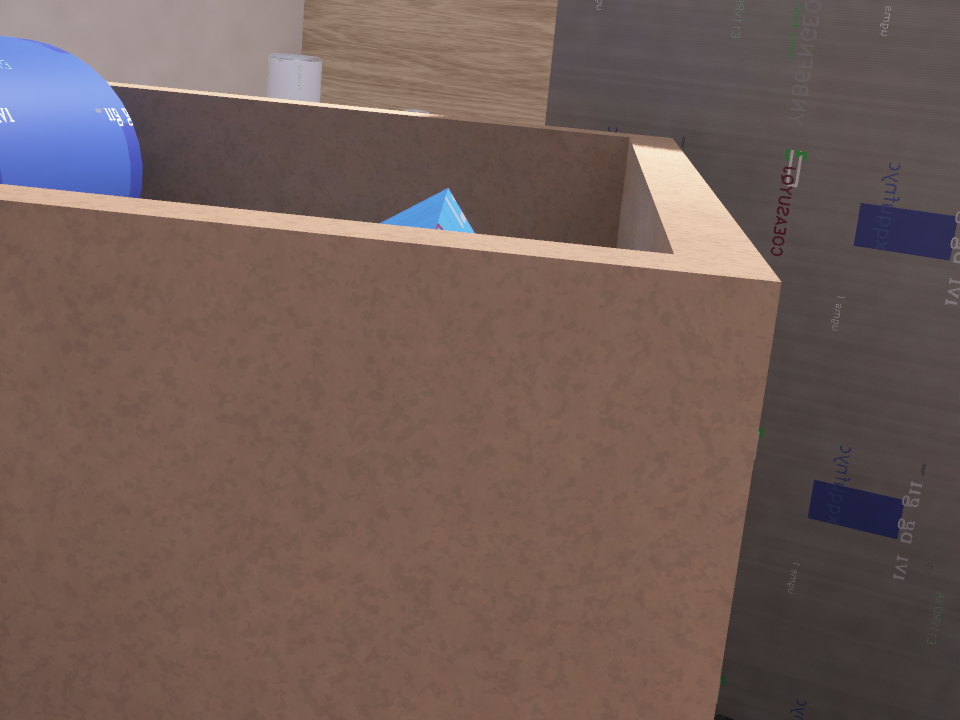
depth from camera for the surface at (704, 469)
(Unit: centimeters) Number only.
15.8
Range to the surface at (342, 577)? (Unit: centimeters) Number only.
16.5
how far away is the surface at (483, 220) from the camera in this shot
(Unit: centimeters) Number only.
34.2
